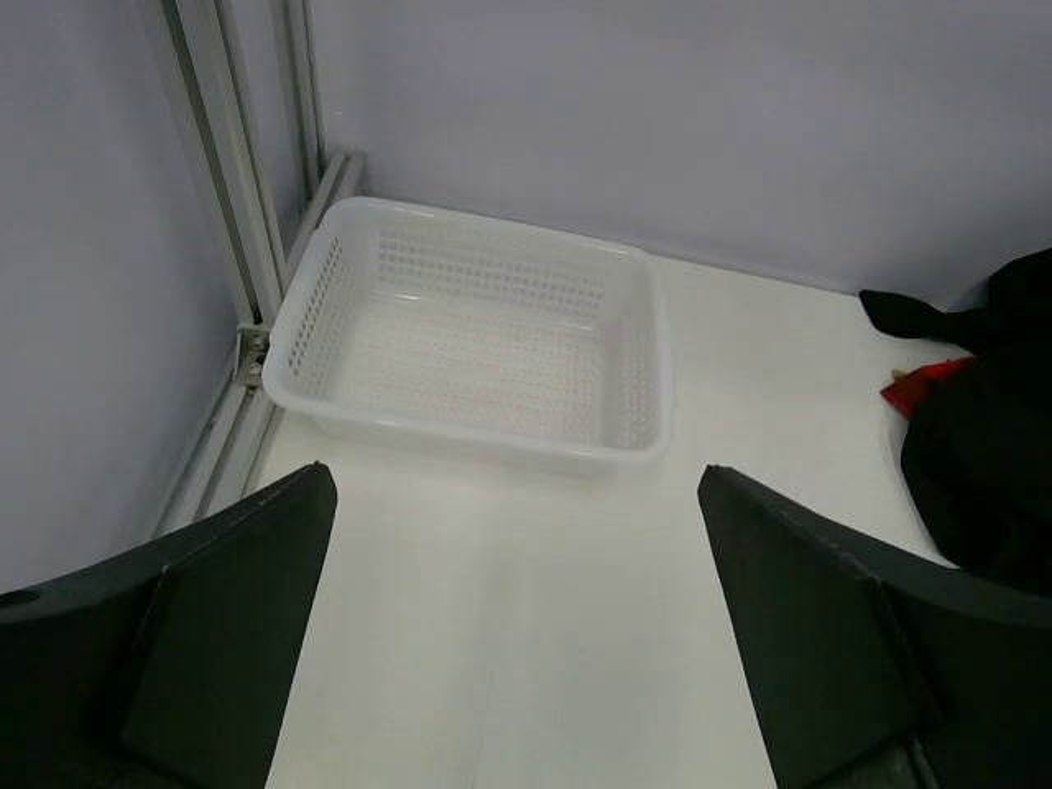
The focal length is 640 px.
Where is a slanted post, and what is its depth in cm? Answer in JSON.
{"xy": [222, 183], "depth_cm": 45.3}
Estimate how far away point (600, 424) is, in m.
0.67
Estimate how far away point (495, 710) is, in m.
0.50
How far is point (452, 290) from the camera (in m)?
0.72
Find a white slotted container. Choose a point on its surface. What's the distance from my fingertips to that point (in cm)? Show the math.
Where the fingertips would meet: at (520, 483), depth ≈ 14.9 cm
White slotted container: at (479, 431), depth ≈ 51.8 cm
Ahead = object depth − fingertip depth = 51.8 − 14.9 = 36.9 cm
Right of the fingertips ≈ -3.8 cm
Down from the fingertips ≈ 0.6 cm
Straight-line distance = √(ahead² + right² + down²) = √(36.9² + (-3.8)² + 0.6²) = 37.1 cm
